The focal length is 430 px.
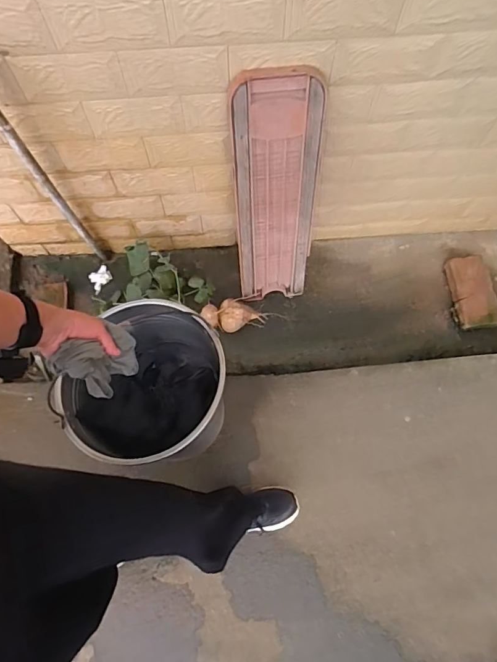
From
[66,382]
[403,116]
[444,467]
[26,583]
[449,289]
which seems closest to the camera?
[26,583]

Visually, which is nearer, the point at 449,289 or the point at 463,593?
the point at 463,593

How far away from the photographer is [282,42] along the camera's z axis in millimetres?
813

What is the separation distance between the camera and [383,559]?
1.086m

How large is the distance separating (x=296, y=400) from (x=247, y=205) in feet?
1.775

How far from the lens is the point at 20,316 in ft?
1.605

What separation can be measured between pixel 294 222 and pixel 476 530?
944mm

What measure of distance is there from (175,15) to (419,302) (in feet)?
3.331

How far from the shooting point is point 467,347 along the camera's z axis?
52.92 inches

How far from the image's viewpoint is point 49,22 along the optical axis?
0.745m

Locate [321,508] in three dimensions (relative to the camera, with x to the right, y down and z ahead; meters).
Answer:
(0.192, 0.468, 1.118)

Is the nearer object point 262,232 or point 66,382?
point 66,382

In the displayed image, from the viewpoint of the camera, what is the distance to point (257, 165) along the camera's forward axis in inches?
39.97

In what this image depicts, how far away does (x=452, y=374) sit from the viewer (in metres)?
1.247

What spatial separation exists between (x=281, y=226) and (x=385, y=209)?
35.9cm

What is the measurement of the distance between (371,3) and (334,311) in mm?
781

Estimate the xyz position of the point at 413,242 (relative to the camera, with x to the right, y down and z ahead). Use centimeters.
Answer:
(53.9, -28.8, 144.7)

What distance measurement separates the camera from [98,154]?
3.342 feet

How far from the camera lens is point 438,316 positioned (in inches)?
54.21

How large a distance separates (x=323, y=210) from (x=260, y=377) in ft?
1.700

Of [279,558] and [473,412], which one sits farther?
[473,412]

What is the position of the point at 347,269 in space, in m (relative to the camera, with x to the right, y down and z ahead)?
(0.314, -0.192, 1.401)

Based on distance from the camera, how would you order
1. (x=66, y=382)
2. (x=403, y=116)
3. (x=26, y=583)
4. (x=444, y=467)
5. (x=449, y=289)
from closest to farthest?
(x=26, y=583), (x=66, y=382), (x=403, y=116), (x=444, y=467), (x=449, y=289)
